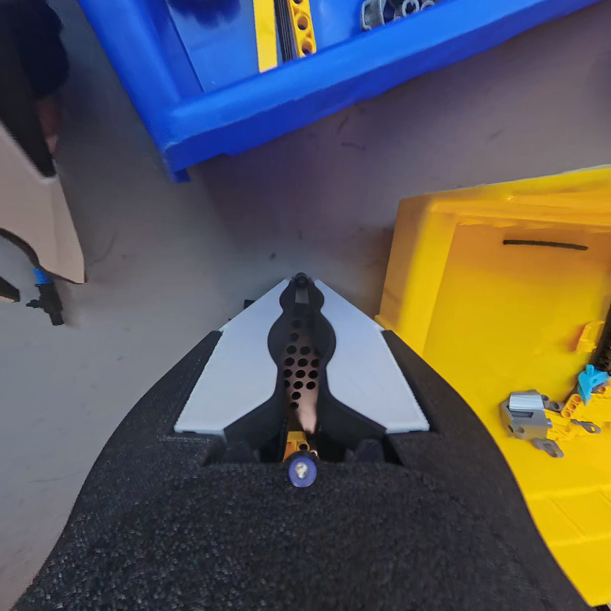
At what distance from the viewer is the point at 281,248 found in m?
0.150

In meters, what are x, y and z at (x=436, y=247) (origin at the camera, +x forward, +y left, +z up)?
(0.109, -0.056, 0.025)

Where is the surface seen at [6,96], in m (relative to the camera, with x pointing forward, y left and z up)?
(0.067, 0.078, 0.055)

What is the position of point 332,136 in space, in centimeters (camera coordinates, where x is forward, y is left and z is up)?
(13.3, -1.4, 8.7)

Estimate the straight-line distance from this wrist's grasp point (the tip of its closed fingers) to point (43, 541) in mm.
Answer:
291

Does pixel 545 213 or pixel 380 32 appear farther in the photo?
pixel 545 213

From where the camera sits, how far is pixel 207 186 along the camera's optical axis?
5.24 inches

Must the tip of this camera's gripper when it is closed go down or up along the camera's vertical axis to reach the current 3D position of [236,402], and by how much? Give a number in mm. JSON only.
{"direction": "down", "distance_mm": 41}

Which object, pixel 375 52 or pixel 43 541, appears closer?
pixel 375 52

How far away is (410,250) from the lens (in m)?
0.115

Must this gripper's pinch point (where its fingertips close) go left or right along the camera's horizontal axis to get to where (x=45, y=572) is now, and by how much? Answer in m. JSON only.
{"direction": "left", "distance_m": 0.043}

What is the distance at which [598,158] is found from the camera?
159 millimetres

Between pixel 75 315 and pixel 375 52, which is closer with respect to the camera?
pixel 375 52

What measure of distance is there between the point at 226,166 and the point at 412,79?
0.103m

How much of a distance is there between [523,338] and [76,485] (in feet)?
1.155

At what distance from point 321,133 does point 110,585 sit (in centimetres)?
16.5

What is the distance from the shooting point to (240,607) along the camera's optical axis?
0.120ft

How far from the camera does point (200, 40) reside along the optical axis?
0.110m

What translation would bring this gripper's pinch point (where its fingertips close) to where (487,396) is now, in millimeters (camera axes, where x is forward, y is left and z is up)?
(62, -152, -91)

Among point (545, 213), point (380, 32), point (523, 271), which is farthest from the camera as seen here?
point (523, 271)

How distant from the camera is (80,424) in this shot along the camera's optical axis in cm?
17.0

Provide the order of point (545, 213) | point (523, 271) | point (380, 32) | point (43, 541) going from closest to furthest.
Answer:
point (380, 32)
point (545, 213)
point (523, 271)
point (43, 541)

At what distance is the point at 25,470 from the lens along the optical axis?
0.176 meters

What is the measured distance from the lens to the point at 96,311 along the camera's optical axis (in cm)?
14.7

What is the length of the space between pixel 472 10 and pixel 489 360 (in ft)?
0.719

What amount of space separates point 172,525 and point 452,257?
0.182m

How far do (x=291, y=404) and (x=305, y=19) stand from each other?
19.3 cm
